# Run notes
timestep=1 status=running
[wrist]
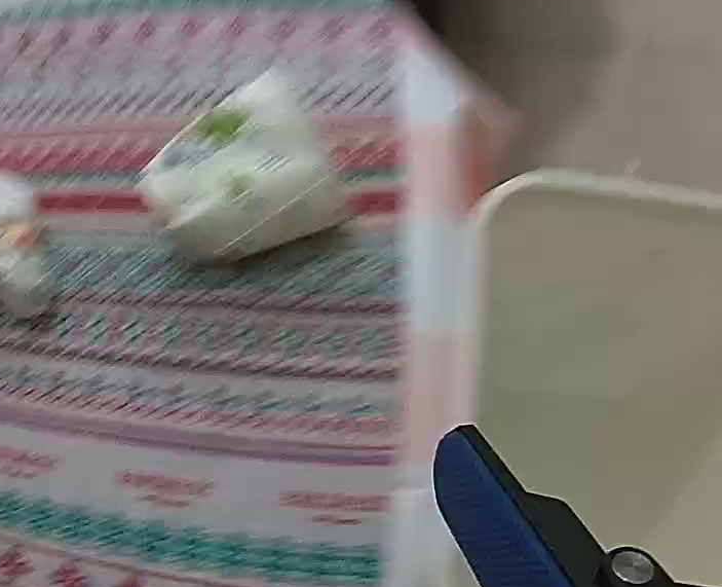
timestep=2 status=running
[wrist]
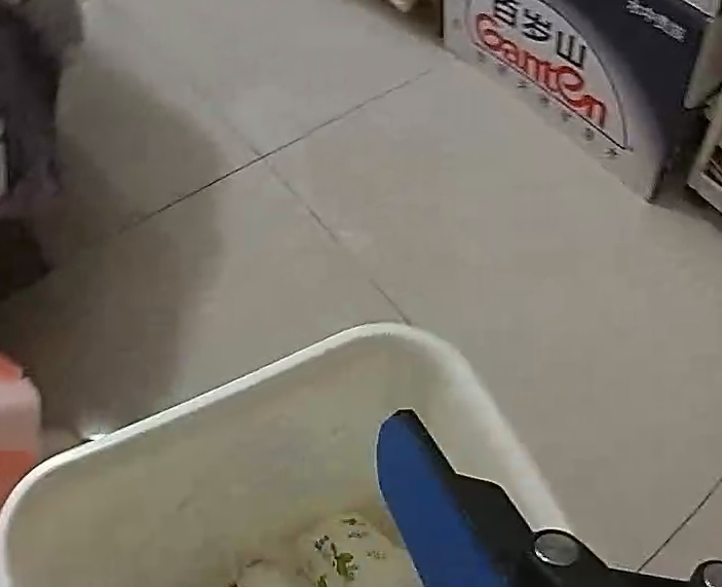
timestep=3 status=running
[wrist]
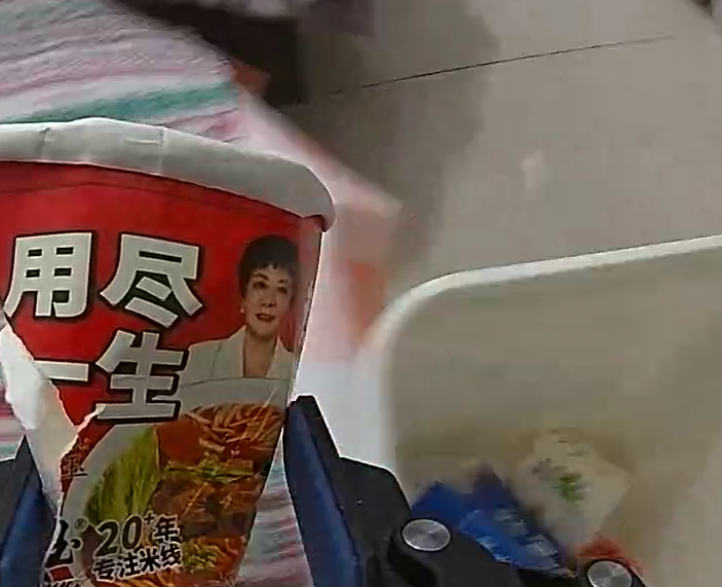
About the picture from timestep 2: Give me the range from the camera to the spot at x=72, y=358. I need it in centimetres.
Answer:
58.8
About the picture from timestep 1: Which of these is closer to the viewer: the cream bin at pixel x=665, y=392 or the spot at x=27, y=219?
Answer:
spot at x=27, y=219
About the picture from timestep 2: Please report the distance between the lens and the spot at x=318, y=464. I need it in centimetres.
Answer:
34.1
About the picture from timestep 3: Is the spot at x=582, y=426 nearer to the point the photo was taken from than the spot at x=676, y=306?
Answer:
No.
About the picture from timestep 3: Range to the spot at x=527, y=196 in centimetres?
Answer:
60.3
